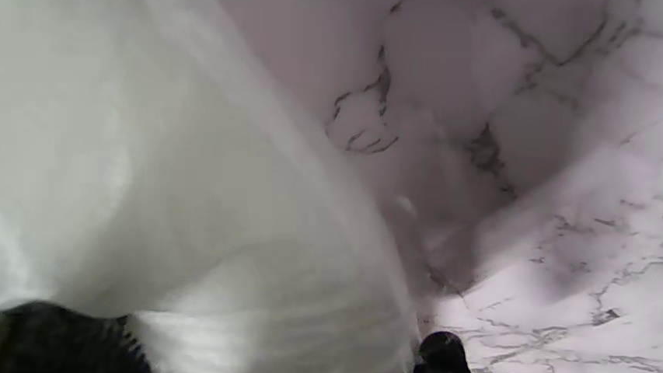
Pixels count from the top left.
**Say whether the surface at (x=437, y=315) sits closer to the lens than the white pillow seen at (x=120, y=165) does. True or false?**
false

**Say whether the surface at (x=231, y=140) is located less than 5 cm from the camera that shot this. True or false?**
false

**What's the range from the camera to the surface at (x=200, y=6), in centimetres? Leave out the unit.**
10.3

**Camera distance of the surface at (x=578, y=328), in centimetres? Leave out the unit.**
19.0

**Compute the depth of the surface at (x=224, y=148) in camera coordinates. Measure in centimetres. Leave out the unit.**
11.9

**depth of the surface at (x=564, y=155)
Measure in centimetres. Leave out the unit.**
13.4

